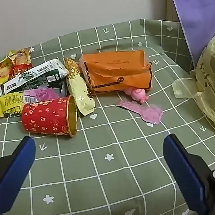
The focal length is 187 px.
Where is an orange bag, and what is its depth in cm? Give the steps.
Pixel: (118, 74)
Edges: (83, 73), (151, 69)
Span in the image = sqrt((151 - 83)^2 + (73 - 69)^2) = 68 px
Physical span: about 14.2 cm
Distance from the camera = focal length * physical span / span in the image = 187 * 14.2 / 68 = 39.1 cm
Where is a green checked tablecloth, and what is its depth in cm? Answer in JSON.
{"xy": [100, 185], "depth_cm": 23.6}
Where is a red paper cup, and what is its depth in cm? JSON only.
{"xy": [49, 119], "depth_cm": 28.5}
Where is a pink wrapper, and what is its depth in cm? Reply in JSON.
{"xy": [144, 112], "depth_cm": 35.8}
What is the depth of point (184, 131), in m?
0.308
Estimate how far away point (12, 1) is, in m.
0.398
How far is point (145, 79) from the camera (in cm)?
37.4
